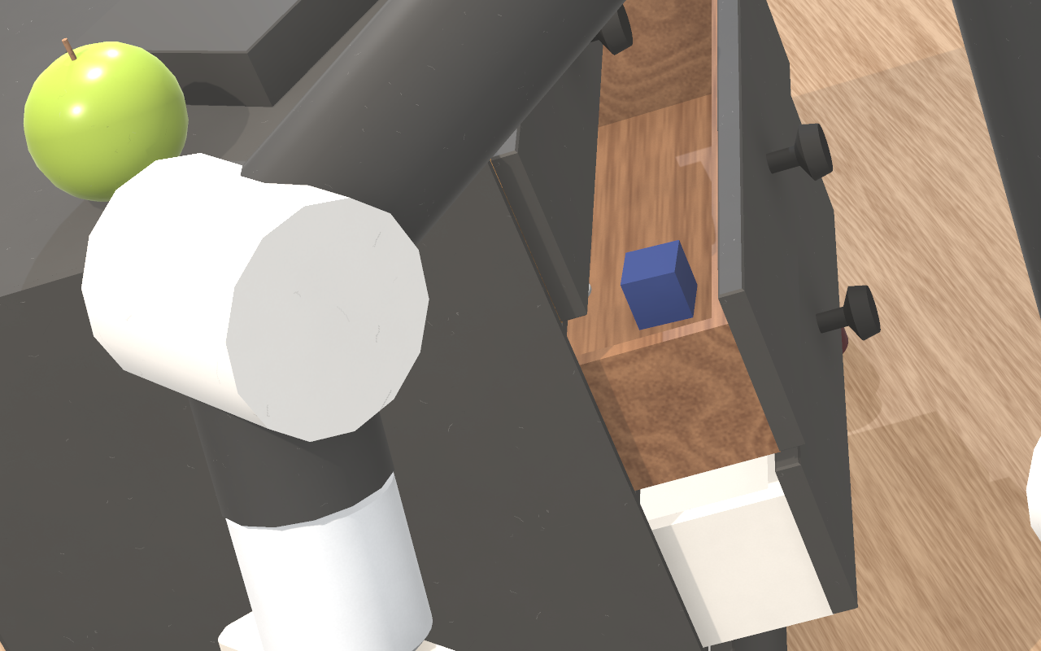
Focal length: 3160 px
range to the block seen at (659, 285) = 1.50 m.
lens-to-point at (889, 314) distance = 1.81 m.
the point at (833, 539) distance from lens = 1.43 m.
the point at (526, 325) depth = 1.35 m.
